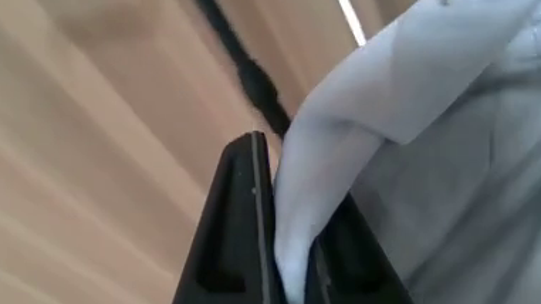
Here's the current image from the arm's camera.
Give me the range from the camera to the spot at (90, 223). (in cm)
Around 97.3 centimeters

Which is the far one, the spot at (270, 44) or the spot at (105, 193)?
The spot at (105, 193)

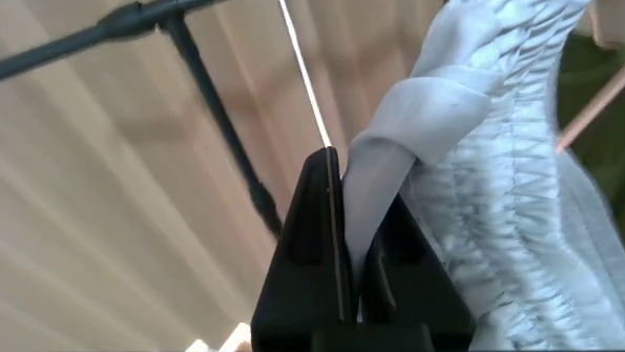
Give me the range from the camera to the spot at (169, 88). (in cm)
Around 67.3 centimeters

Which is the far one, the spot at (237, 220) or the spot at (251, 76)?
The spot at (237, 220)

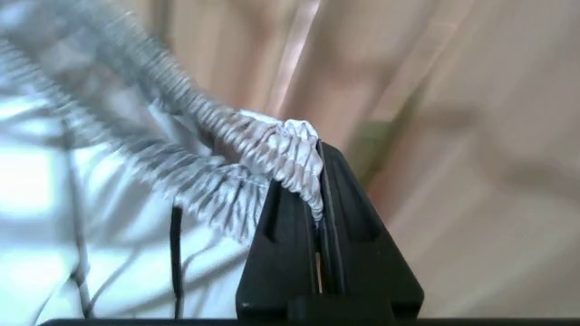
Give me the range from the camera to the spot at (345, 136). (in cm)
Around 68.7 centimeters

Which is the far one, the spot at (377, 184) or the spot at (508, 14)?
The spot at (377, 184)

